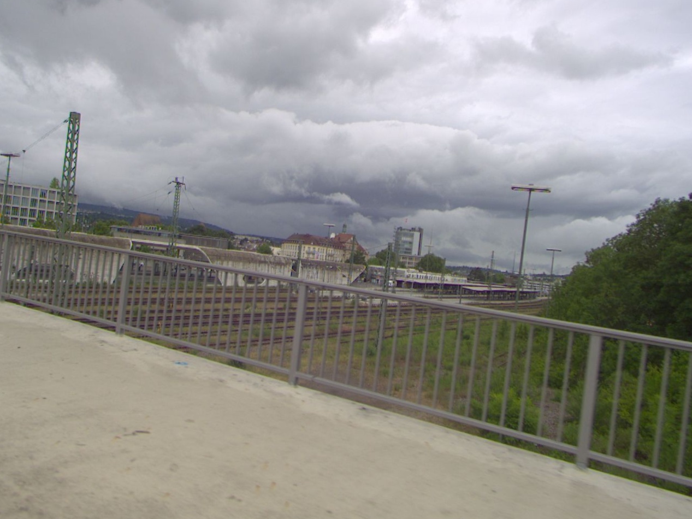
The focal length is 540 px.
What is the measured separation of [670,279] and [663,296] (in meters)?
1.57

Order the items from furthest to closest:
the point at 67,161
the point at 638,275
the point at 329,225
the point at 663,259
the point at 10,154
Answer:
the point at 329,225 > the point at 638,275 > the point at 663,259 > the point at 10,154 > the point at 67,161

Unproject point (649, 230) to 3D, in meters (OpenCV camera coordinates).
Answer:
(30.27, -2.83, 56.85)

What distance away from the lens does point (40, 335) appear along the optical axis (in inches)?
249

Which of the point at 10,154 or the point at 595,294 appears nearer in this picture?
the point at 10,154

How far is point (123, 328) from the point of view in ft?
19.9

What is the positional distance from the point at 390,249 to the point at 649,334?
2438 cm

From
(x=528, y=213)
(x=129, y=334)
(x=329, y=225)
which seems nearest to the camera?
(x=129, y=334)

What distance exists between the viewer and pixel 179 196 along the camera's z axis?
2781 inches

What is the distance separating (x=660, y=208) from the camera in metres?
57.4

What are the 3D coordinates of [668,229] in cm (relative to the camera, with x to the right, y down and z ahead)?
(3173, -286, 5623)

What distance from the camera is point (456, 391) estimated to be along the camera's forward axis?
135 feet

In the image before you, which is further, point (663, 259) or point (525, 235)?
point (663, 259)

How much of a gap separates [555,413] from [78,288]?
3837 centimetres

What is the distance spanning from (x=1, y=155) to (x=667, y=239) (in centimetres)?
5649

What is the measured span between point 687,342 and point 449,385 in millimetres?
19568

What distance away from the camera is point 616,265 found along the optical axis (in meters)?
63.7

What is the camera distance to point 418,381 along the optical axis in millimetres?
45605

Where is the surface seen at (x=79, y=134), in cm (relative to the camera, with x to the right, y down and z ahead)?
(-1326, -598, 2577)

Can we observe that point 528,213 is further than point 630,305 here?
No

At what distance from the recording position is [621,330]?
174ft

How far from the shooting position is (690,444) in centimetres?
2819

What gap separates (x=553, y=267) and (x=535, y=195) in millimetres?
41902
